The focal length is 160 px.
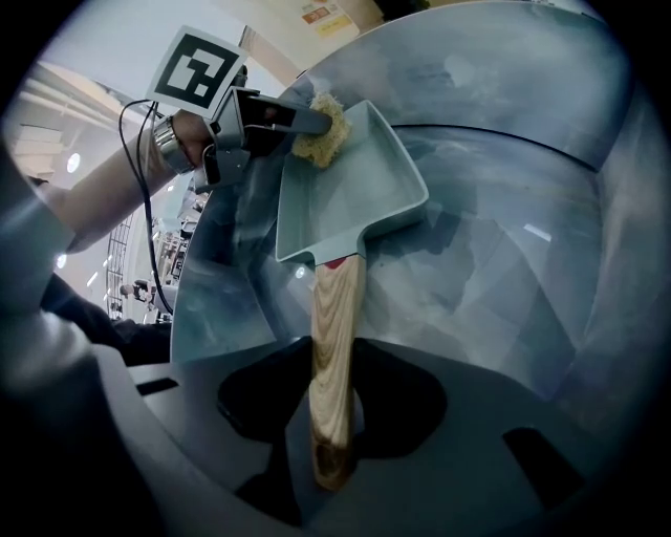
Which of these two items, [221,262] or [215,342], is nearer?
[215,342]

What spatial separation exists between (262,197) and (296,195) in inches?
3.00

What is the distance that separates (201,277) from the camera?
0.19 metres

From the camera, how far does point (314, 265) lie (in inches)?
7.38

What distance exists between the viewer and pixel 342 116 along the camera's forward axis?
0.16 meters

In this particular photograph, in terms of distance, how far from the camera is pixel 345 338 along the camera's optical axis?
0.312 feet

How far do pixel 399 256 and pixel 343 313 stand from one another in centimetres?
6.9

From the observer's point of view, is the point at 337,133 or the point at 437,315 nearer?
the point at 437,315

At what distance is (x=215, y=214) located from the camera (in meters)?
0.22

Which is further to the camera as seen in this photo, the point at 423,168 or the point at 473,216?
the point at 423,168

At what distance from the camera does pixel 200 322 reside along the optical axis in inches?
5.08

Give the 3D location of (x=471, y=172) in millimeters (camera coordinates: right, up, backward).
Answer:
(127, 85, -110)

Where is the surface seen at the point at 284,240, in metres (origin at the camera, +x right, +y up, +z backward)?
(-0.063, 0.028, -0.187)

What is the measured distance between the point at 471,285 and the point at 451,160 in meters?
0.13

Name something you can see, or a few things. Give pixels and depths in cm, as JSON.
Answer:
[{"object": "wooden handle", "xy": [336, 362], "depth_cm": 9.1}, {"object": "pale green rectangular pan", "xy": [350, 188], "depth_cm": 19.0}]

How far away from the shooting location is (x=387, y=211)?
14.8 cm

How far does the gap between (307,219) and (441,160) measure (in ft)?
0.59

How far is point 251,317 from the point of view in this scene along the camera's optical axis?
192 mm
